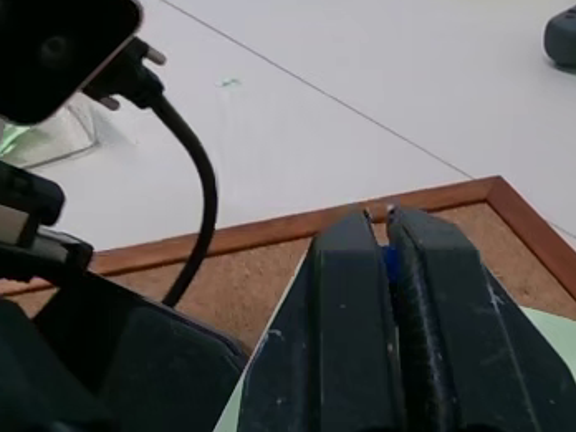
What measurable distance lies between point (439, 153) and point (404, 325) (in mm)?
304

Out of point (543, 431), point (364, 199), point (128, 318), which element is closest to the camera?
point (543, 431)

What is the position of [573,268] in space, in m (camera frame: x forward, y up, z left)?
(0.276, -0.023, -0.122)

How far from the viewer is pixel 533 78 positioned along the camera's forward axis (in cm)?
44.2

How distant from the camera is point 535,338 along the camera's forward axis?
2.65 inches

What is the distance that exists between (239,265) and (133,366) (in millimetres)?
155

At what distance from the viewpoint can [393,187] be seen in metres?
0.336

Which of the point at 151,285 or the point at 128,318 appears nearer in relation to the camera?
the point at 128,318

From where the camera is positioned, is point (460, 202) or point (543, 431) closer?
point (543, 431)

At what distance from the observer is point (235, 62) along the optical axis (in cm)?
50.8

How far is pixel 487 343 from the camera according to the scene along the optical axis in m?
0.065

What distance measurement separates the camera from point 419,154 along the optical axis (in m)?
0.365

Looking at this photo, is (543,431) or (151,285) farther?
(151,285)

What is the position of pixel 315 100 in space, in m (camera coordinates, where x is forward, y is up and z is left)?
(0.440, 0.079, -0.019)

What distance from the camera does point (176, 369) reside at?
138mm

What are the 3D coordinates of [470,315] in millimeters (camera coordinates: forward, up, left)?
(68, -10, -19)

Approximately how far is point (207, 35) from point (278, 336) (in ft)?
1.734

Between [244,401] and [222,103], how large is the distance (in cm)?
39.5

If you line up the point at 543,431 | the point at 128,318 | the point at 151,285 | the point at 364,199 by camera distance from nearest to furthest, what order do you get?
the point at 543,431
the point at 128,318
the point at 151,285
the point at 364,199

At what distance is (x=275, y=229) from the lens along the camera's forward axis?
0.313 metres

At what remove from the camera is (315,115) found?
0.420m
